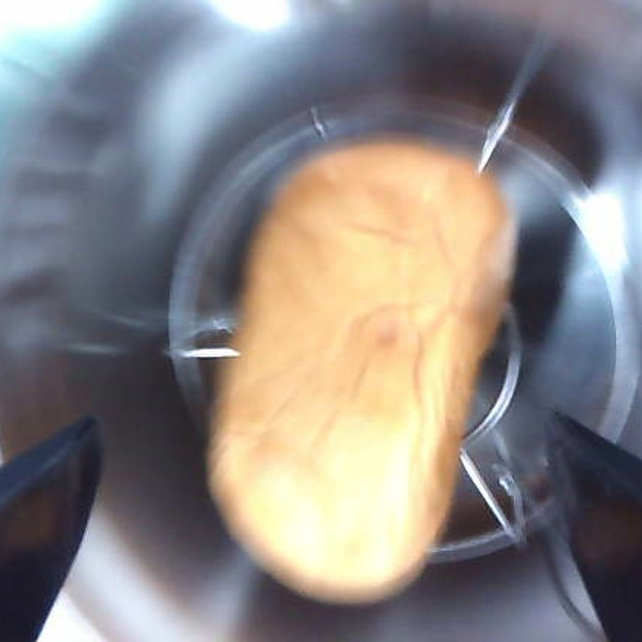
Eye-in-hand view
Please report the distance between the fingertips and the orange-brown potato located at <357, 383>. Looks like 1.8cm.
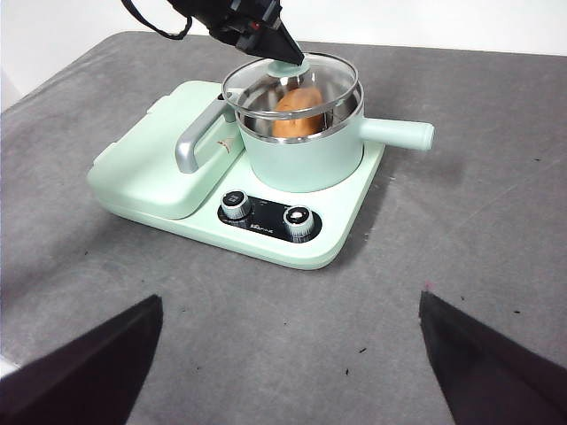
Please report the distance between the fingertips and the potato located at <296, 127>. Looks like 33.1cm.
